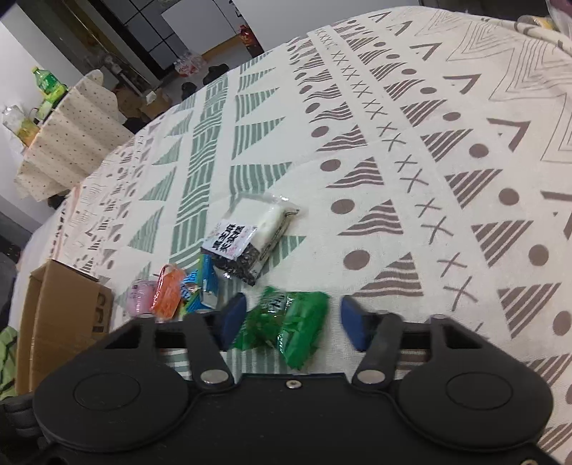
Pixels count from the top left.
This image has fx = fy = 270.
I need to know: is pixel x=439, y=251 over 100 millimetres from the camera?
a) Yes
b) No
a) Yes

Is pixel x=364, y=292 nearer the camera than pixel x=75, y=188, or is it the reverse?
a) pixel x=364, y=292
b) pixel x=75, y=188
a) pixel x=364, y=292

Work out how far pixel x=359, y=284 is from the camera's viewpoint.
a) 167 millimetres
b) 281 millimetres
a) 167 millimetres

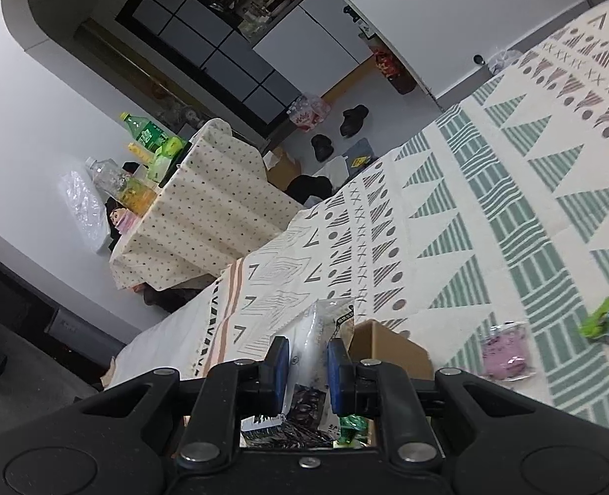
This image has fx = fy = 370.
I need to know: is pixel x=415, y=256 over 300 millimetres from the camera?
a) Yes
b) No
a) Yes

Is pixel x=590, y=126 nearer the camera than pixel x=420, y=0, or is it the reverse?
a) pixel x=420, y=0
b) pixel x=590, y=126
b) pixel x=590, y=126

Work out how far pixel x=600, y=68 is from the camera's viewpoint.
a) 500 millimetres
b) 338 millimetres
b) 338 millimetres

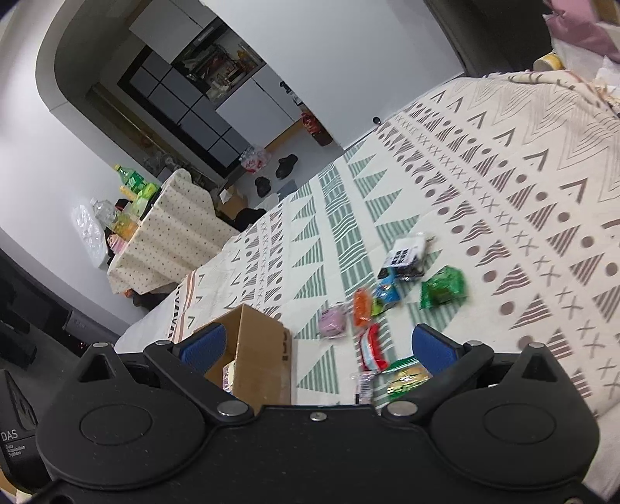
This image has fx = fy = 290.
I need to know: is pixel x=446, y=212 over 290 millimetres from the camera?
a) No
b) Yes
b) Yes

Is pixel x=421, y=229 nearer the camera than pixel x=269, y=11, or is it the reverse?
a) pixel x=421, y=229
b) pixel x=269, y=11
a) pixel x=421, y=229

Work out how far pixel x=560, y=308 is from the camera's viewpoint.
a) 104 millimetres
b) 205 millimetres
b) 205 millimetres

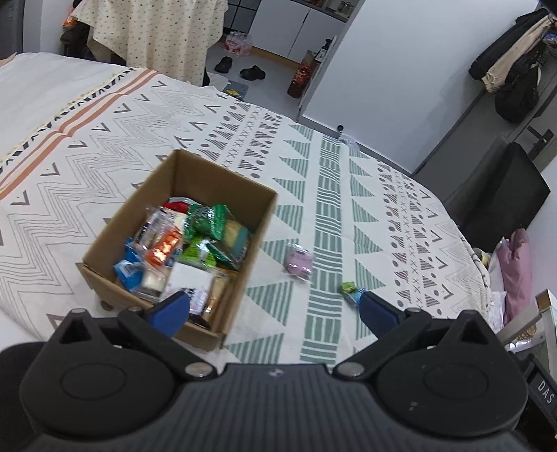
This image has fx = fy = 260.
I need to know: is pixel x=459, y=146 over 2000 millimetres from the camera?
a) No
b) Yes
a) No

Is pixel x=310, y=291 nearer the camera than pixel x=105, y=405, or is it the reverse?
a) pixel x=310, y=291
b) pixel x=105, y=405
b) pixel x=105, y=405

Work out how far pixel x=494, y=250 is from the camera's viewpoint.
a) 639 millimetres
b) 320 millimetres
a) 639 millimetres

